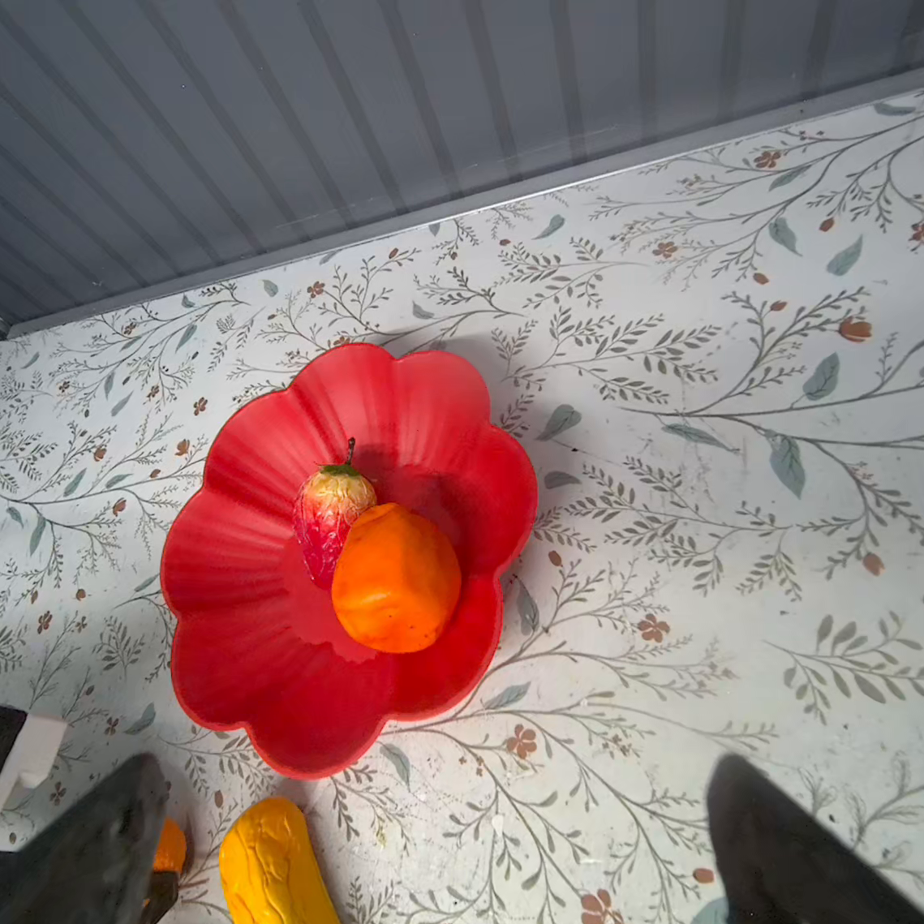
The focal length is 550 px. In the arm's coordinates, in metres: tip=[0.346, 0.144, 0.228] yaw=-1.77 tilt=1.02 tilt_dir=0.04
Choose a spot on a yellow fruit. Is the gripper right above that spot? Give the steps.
Yellow fruit: pixel (273, 887)
Going straight down, the gripper lands at: (586, 797)
Offset right in the image ≈ -0.151 m
Offset up in the image ≈ -0.036 m
Image right, in the arm's axes = (cos(yaw), sin(yaw)) = (cos(-1.77), sin(-1.77)) = (-0.198, -0.980)
Image up, in the arm's axes = (-sin(yaw), cos(yaw)) = (0.980, -0.198)
Move = offset right × image right + offset up × image up = -0.151 × (-0.198, -0.980) + (-0.036) × (0.980, -0.198) = (-0.005, 0.155) m
New position = tip + move = (0.346, 0.144) + (-0.005, 0.155) = (0.341, 0.299) m
Length of the move = √((-0.005)² + 0.155²) = 0.155 m
Lined up (within 0.02 m)? 0.155 ≥ 0.02, so no
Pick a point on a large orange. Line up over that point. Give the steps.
Large orange: pixel (397, 565)
Going straight down, the gripper lands at: (586, 797)
Offset right in the image ≈ -0.075 m
Offset up in the image ≈ 0.099 m
Image right, in the arm's axes = (cos(yaw), sin(yaw)) = (cos(-1.77), sin(-1.77)) = (-0.198, -0.980)
Image up, in the arm's axes = (-sin(yaw), cos(yaw)) = (0.980, -0.198)
Move = offset right × image right + offset up × image up = -0.075 × (-0.198, -0.980) + 0.099 × (0.980, -0.198) = (0.112, 0.054) m
New position = tip + move = (0.346, 0.144) + (0.112, 0.054) = (0.458, 0.198) m
Length of the move = √(0.112² + 0.054²) = 0.124 m
Lined up already (within 0.02 m)? 0.124 ≥ 0.02, so no
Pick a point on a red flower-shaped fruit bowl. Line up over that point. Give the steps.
Red flower-shaped fruit bowl: pixel (273, 674)
Going straight down, the gripper lands at: (586, 797)
Offset right in the image ≈ -0.180 m
Offset up in the image ≈ 0.065 m
Image right, in the arm's axes = (cos(yaw), sin(yaw)) = (cos(-1.77), sin(-1.77)) = (-0.198, -0.980)
Image up, in the arm's axes = (-sin(yaw), cos(yaw)) = (0.980, -0.198)
Move = offset right × image right + offset up × image up = -0.180 × (-0.198, -0.980) + 0.065 × (0.980, -0.198) = (0.099, 0.164) m
New position = tip + move = (0.346, 0.144) + (0.099, 0.164) = (0.445, 0.308) m
Length of the move = √(0.099² + 0.164²) = 0.192 m
Lined up already (within 0.02 m)? 0.192 ≥ 0.02, so no
